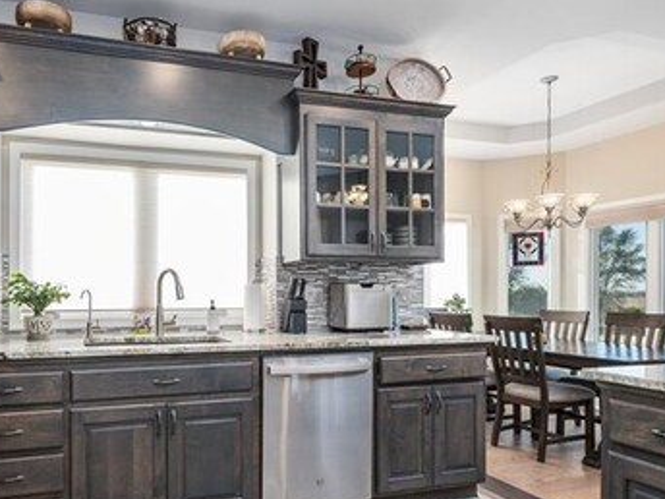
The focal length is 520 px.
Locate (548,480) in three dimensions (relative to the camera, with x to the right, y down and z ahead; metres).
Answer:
(1.32, 1.48, 3.55)

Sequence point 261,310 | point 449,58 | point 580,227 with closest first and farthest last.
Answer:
point 261,310 < point 449,58 < point 580,227

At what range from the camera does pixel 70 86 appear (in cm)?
258

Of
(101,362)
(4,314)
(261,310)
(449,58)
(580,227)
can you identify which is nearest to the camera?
(101,362)

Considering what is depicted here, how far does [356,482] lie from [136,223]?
6.55 feet

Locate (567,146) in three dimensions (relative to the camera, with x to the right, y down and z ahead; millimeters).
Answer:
(2369, -1042, 6373)

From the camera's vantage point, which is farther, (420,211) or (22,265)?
(420,211)

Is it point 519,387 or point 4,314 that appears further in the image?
point 519,387

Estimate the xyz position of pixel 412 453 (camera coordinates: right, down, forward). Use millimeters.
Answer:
(411, 1113, 2895)

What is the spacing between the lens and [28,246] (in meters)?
2.79

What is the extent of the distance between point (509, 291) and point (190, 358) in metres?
5.01

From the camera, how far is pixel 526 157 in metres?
6.62

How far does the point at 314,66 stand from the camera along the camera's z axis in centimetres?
340

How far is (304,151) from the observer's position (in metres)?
3.18

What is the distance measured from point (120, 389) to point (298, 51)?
234cm

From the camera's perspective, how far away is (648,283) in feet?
18.9

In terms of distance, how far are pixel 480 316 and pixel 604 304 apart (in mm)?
1170

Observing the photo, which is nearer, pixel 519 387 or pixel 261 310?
pixel 261 310

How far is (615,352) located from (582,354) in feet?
0.86

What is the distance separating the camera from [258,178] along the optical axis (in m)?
3.57

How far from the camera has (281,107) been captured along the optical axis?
10.5ft

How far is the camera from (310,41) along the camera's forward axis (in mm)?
3400

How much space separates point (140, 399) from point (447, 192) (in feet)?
16.5
